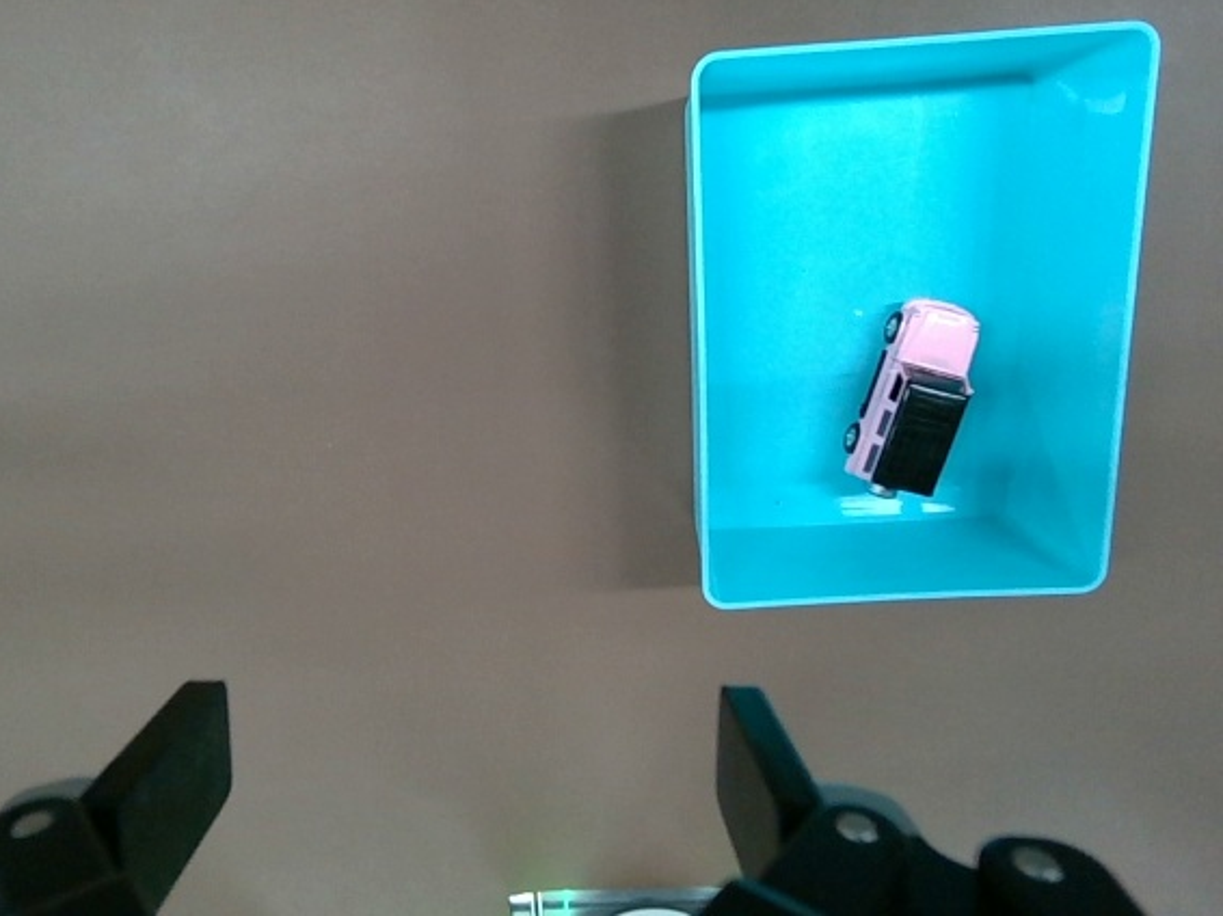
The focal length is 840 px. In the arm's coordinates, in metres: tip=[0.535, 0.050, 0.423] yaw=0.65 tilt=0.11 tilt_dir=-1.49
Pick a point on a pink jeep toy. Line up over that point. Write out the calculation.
Pink jeep toy: at (899, 441)
Going straight down, the gripper lands at: (548, 372)
Error right in the image ≈ 0.210 m
Error up in the image ≈ -0.034 m
Image right, in the arm's axes = (cos(yaw), sin(yaw)) = (cos(0.65), sin(0.65)) = (0.796, 0.605)
Image up, in the arm's axes = (-sin(yaw), cos(yaw)) = (-0.605, 0.796)
Move = error right × image right + error up × image up = 0.210 × (0.796, 0.605) + (-0.034) × (-0.605, 0.796) = (0.188, 0.100) m
New position = tip + move = (0.535, 0.050) + (0.188, 0.100) = (0.723, 0.150) m
Length of the move = √(0.188² + 0.100²) = 0.213 m
Lined up already (within 0.02 m)? 0.213 ≥ 0.02, so no
